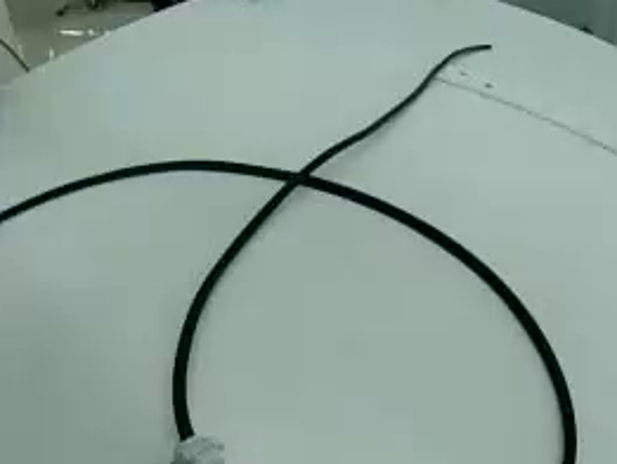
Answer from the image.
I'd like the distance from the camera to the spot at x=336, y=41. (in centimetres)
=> 58.8 cm.
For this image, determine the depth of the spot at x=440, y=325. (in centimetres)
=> 25.0 cm.
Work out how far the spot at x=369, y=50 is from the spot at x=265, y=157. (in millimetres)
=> 280 mm.
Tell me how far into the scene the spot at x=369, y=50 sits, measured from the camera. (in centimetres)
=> 56.7 cm.
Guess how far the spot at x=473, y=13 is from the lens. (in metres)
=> 0.806 m.
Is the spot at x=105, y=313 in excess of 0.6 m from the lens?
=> Nope.
